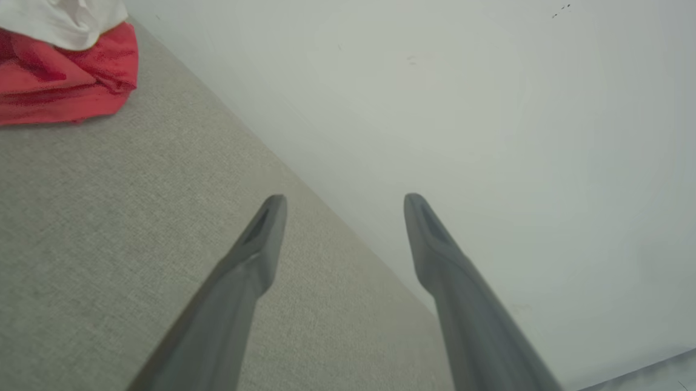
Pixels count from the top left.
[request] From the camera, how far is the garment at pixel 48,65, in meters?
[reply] 0.179 m
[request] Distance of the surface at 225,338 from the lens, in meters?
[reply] 0.063 m
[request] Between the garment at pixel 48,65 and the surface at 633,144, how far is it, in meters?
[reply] 0.907 m
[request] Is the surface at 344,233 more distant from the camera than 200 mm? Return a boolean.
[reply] true
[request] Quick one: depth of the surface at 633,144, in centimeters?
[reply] 59.0 cm
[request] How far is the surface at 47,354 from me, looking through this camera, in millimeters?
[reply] 144 mm
